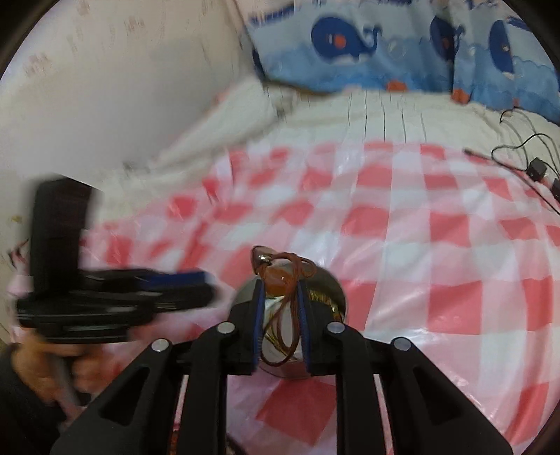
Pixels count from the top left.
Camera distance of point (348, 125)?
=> The depth is 54.4 cm.
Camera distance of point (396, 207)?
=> The depth is 25.6 cm.
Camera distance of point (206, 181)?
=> The depth is 38.9 cm.
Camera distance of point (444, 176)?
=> The depth is 26.8 cm.
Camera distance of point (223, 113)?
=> The depth is 60.8 cm.
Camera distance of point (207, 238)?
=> The depth is 30.7 cm.
